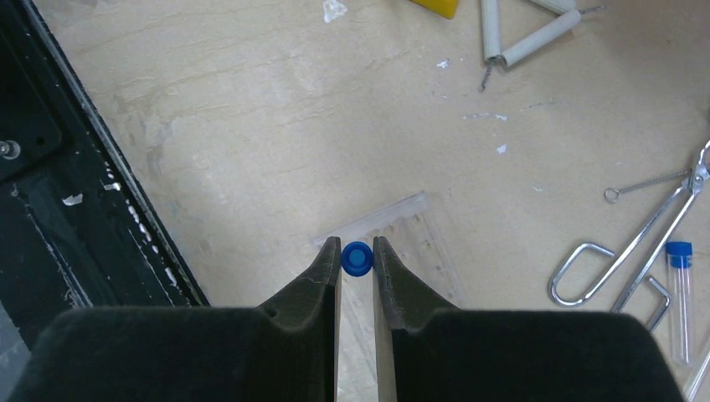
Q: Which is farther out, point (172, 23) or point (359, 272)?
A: I think point (172, 23).
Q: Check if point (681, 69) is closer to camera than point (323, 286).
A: No.
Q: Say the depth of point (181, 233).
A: Roughly 254 millimeters.
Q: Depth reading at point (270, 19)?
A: Roughly 252 millimeters.
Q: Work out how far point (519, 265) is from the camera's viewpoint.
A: Approximately 250 millimeters.
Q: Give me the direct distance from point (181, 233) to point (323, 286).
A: Close to 200 millimeters.
